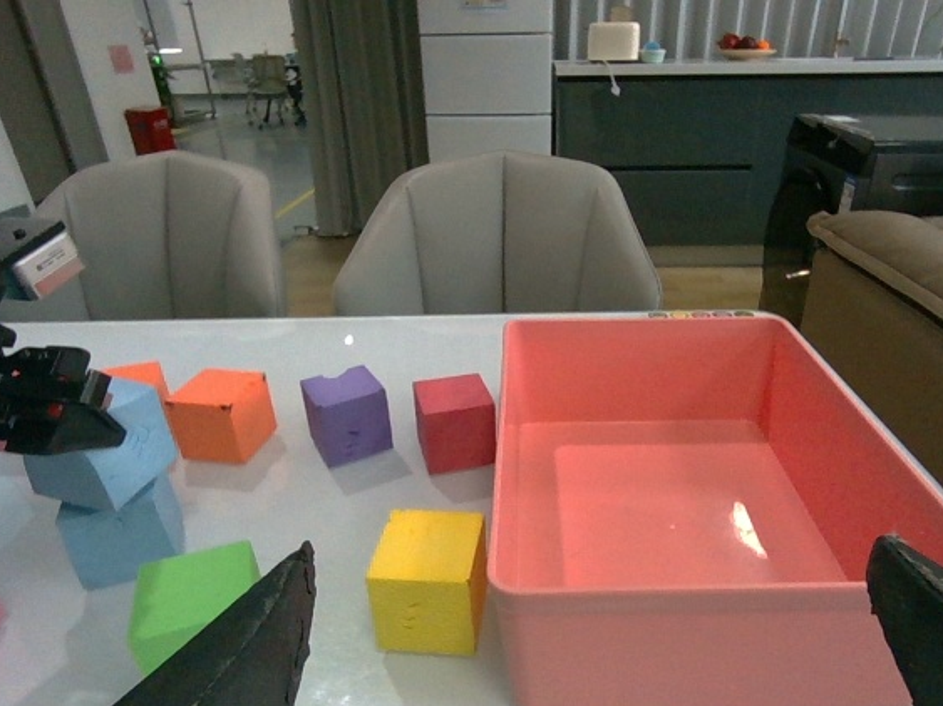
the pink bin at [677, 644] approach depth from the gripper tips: 0.153m
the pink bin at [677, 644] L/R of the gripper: right
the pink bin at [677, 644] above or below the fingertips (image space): below
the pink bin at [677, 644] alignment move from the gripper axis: right by 0.074m / down by 0.198m
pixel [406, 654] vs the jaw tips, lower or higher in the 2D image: lower
